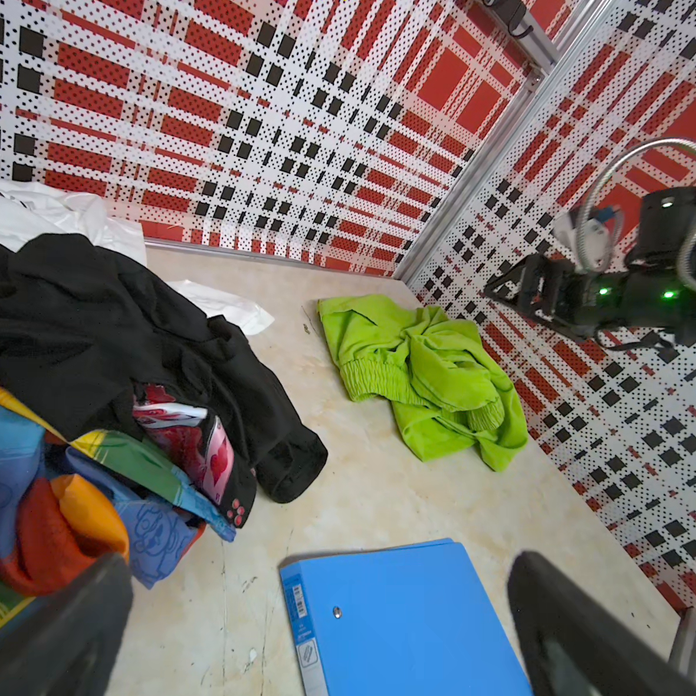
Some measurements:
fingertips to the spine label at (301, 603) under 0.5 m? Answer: Yes.
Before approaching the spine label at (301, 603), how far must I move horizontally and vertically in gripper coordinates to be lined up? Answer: Left: 0.009 m, down: 0.219 m.
